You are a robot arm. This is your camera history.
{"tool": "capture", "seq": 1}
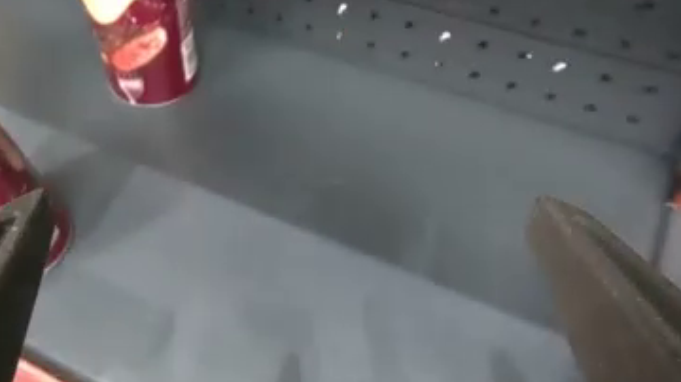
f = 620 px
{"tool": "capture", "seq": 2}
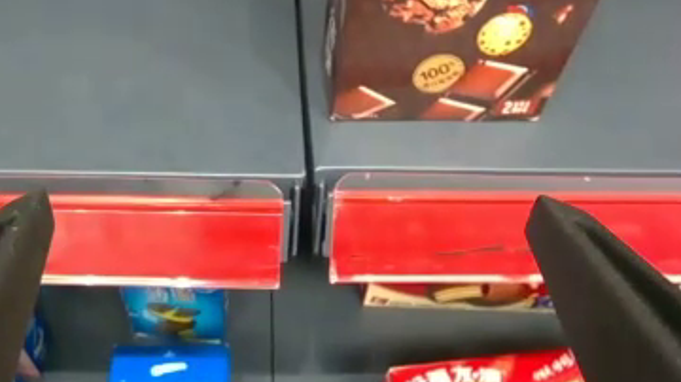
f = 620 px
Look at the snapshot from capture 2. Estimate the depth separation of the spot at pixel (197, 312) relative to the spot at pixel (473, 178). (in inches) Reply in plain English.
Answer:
About 11.8 inches further away.
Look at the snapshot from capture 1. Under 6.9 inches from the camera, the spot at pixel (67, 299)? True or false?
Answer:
False.
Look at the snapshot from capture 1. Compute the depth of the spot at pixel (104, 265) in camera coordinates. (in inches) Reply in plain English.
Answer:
That's 14.4 inches.
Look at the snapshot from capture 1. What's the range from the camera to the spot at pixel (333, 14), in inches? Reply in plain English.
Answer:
Somewhere near 18.1 inches.
